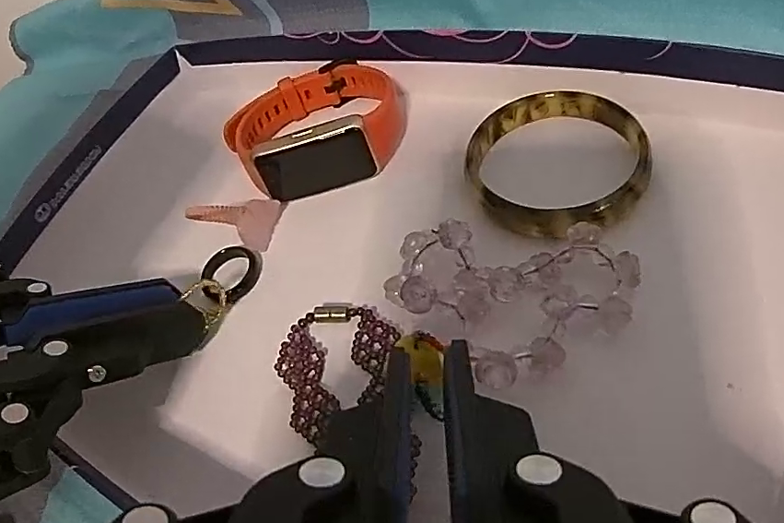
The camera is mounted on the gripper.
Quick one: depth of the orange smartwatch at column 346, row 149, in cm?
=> 19.1cm
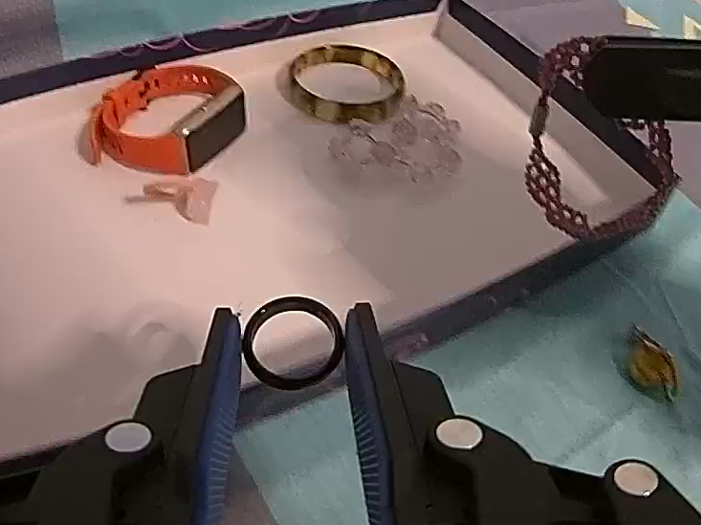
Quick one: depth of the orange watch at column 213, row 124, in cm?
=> 24.8cm
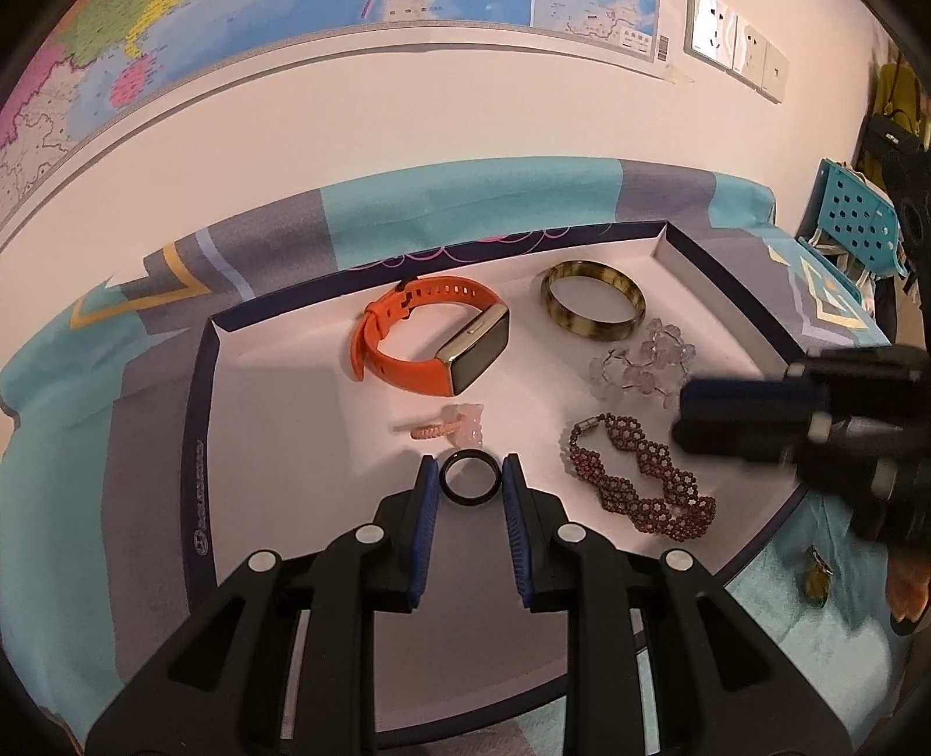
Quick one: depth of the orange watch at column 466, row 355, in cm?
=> 14.1cm
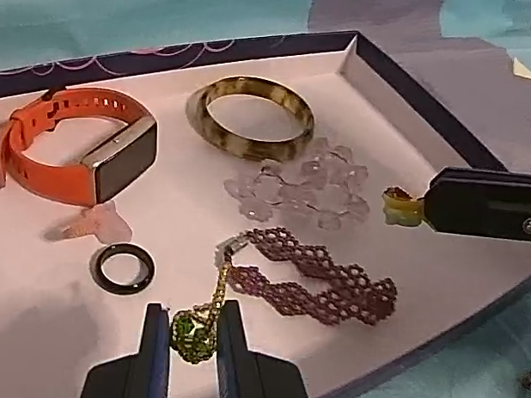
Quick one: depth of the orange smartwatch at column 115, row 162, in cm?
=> 21.3cm
